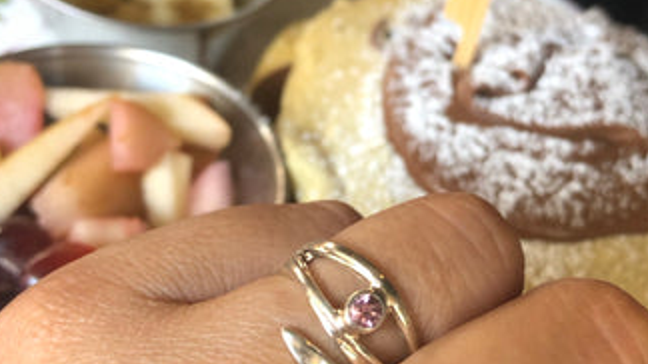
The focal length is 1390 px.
I'd like the distance from the camera to the silver ring. [inches]
Answer:
Around 8 inches
Estimate the depth separation of the surface at (459, 57) relative to the surface at (83, 283). [inches]
Answer:
Around 4 inches
depth of the pastry
[inches]
Answer:
Around 12 inches
Need depth of the sliced apple at (165, 107) from the camera. [inches]
Answer:
Around 13 inches
Depth reading at the surface at (335, 51) in inches?
Answer:
Around 13 inches
Give me the range from the camera to the surface at (15, 147). [inches]
Answer:
Around 12 inches
